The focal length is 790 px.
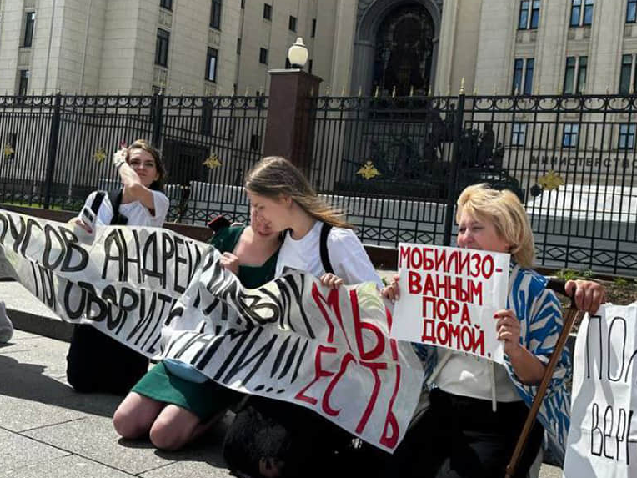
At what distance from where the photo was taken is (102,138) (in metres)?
17.0

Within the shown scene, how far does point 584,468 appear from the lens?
316 cm

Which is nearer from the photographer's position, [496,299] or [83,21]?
[496,299]

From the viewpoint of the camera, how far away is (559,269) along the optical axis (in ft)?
33.2

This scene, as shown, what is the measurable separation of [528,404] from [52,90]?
3908 cm

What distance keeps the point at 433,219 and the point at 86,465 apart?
955 cm

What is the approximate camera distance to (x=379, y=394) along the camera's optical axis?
4.19 metres

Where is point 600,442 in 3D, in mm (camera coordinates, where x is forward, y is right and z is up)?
(3154, 1140, -823)

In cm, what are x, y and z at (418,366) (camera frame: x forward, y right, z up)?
(407, 51, -65)

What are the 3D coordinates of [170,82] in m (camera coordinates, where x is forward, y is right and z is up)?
(42.80, -7.83, 8.34)

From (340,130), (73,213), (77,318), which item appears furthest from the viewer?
(73,213)

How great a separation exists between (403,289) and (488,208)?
1.85ft

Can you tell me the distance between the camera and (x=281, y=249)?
15.6 ft

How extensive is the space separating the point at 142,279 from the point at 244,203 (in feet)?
30.5

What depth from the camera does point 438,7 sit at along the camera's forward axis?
43442 mm

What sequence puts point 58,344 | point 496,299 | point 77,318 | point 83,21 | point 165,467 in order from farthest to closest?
point 83,21, point 58,344, point 77,318, point 165,467, point 496,299

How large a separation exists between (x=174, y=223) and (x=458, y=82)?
31.7m

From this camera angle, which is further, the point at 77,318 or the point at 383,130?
the point at 383,130

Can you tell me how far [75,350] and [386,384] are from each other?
272cm

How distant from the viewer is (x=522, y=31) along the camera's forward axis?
127ft

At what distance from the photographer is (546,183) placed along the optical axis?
1000cm

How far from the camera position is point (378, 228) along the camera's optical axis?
13.1 metres

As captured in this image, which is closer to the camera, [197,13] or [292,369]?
[292,369]
